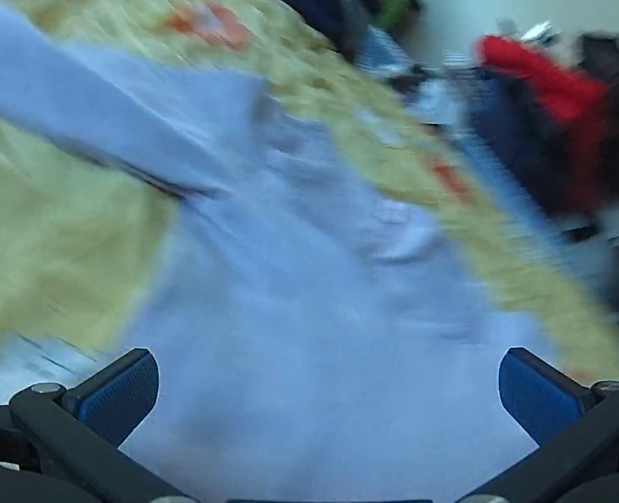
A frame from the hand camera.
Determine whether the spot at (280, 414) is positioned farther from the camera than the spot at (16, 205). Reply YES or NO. YES.
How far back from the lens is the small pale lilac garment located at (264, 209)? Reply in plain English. Around 31.3 cm.
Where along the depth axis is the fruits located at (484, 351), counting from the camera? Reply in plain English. I can't find the fruits in this picture.
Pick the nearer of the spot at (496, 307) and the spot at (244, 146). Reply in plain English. It looks like the spot at (244, 146) is nearer.
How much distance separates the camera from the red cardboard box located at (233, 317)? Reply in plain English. I'd need a view that shows the red cardboard box, and this one doesn't.
